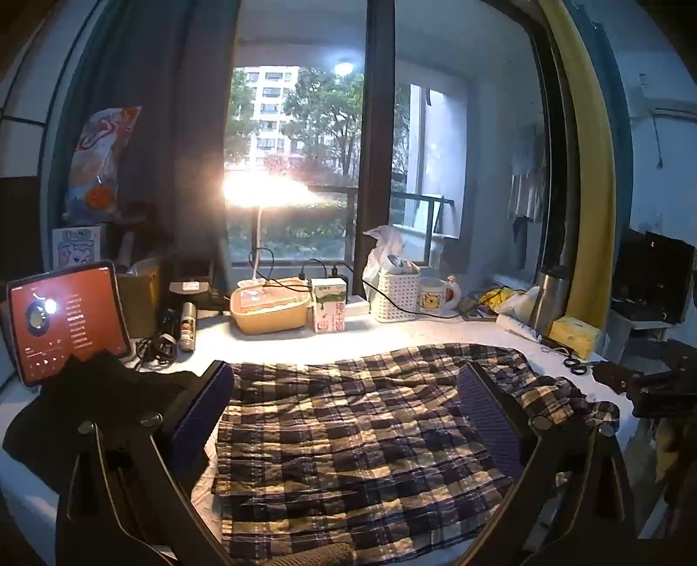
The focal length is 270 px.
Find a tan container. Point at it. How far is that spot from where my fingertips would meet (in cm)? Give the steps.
Where the fingertips would meet: at (344, 356), depth ≈ 13.1 cm
Tan container: at (286, 313), depth ≈ 52.0 cm
Forward = object depth − fingertip depth = 52.0 − 13.1 = 38.9 cm
Right of the fingertips ≈ -11.5 cm
Down from the fingertips ≈ 1.7 cm
Total distance = √(forward² + right² + down²) = √(38.9² + (-11.5)² + 1.7²) = 40.6 cm
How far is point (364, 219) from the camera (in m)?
0.68
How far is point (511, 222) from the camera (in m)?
1.84
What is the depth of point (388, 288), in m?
0.59
